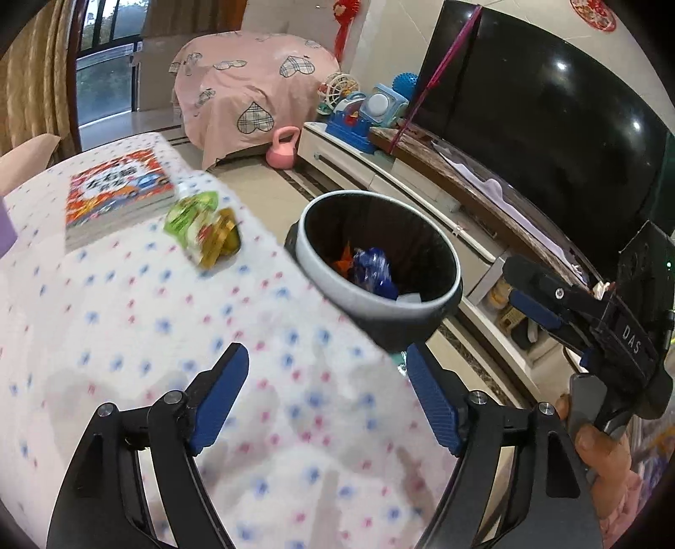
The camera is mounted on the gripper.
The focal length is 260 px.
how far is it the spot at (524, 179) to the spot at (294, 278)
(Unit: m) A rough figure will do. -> Roughly 0.99 m.
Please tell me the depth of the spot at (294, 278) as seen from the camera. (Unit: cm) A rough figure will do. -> Roughly 26 cm.
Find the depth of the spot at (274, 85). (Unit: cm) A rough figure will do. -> Roughly 113 cm.
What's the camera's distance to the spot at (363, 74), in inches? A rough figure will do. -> Roughly 48 in.
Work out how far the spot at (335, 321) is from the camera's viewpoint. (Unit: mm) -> Roughly 239 mm.
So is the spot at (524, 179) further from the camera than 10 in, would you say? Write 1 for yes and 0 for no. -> 1
